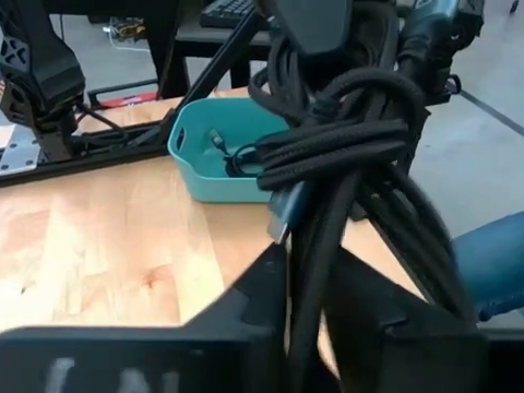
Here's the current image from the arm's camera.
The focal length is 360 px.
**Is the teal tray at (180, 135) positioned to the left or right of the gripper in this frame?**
Left!

